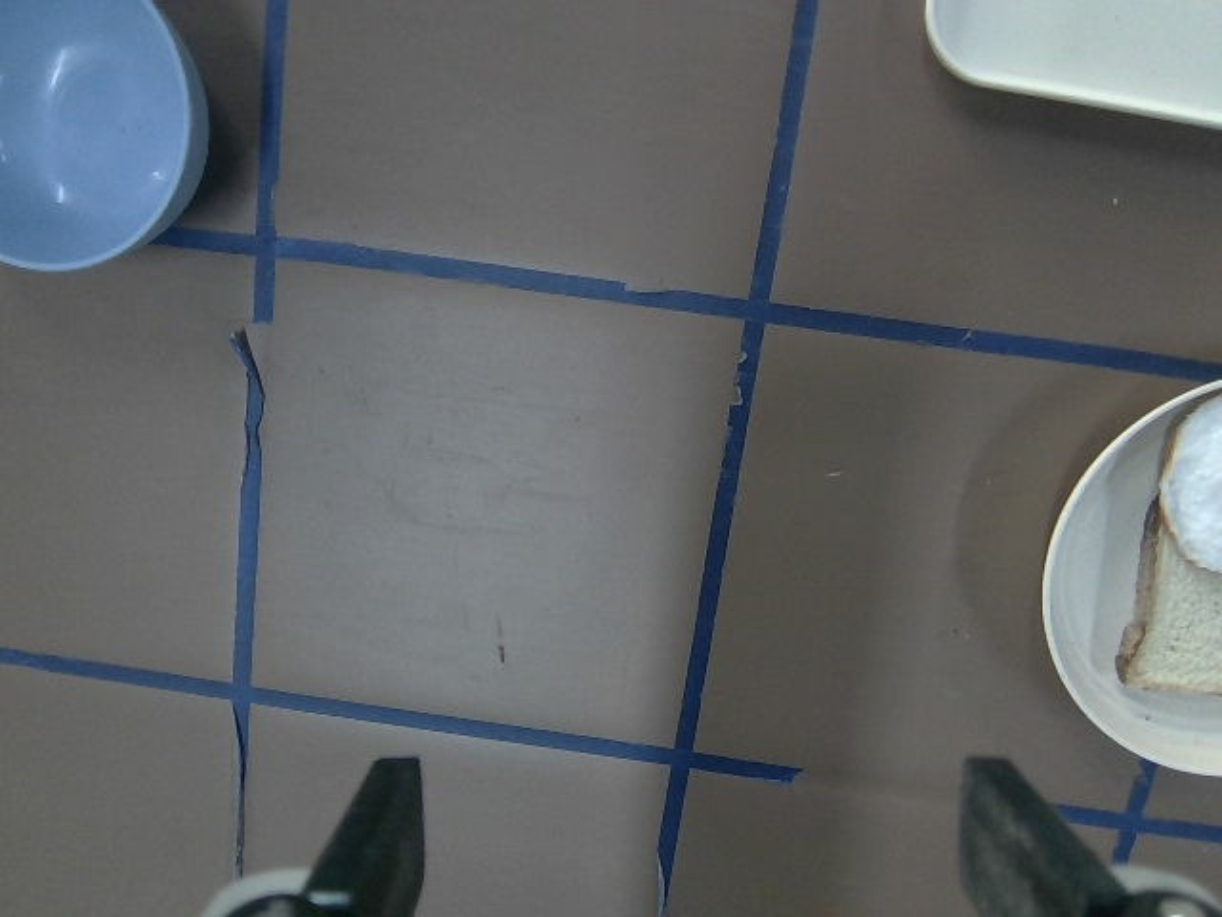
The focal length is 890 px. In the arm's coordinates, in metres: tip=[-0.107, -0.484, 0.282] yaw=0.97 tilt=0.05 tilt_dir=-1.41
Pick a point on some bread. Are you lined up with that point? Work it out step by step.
Bread: pixel (1173, 639)
Spot straight below the gripper: (667, 490)
Offset right in the image: about 0.242 m
Offset up in the image: about -0.074 m
Image right, in the arm's axes = (cos(yaw), sin(yaw)) = (cos(0.97), sin(0.97)) = (0.565, 0.825)
Image up, in the arm's axes = (-sin(yaw), cos(yaw)) = (-0.825, 0.565)
Move = offset right * image right + offset up * image up = 0.242 * (0.565, 0.825) + (-0.074) * (-0.825, 0.565) = (0.198, 0.158) m
New position = tip + move = (-0.107, -0.484) + (0.198, 0.158) = (0.091, -0.326) m
Distance to move = sqrt(0.198^2 + 0.158^2) = 0.253 m
Lined up (within 0.02 m)? 0.253 >= 0.02, so no
